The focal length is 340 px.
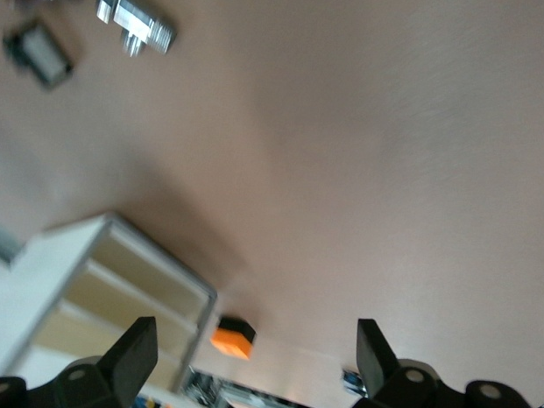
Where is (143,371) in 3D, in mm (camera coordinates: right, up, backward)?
(-52, -68, -137)

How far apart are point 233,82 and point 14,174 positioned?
498 millimetres

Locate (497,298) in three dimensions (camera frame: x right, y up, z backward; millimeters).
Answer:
(284, -120, -418)

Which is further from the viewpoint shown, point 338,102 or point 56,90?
point 56,90

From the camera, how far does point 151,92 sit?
33.8cm

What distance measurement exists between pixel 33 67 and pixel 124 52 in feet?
0.306

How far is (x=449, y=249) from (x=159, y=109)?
0.350 meters

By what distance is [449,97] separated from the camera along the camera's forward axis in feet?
0.812

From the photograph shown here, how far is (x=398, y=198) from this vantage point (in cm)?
34.1

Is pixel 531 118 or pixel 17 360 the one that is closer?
pixel 531 118

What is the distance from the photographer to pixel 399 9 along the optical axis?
8.48 inches

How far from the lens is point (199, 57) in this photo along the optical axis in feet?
0.951

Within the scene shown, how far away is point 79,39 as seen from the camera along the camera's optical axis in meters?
0.316

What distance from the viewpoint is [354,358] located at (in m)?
0.768

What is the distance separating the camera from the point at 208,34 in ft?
0.889

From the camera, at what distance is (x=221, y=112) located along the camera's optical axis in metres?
0.329

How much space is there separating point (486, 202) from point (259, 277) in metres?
0.377

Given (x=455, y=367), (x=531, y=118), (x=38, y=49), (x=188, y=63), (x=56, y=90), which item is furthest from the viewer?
(x=455, y=367)

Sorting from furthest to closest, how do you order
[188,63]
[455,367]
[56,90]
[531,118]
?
[455,367] → [56,90] → [188,63] → [531,118]

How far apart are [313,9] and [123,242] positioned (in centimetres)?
49.3

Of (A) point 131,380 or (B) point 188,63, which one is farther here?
(B) point 188,63

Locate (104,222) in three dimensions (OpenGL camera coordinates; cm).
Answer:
(-27.1, -3.1, -55.2)

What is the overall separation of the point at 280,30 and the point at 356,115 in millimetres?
90
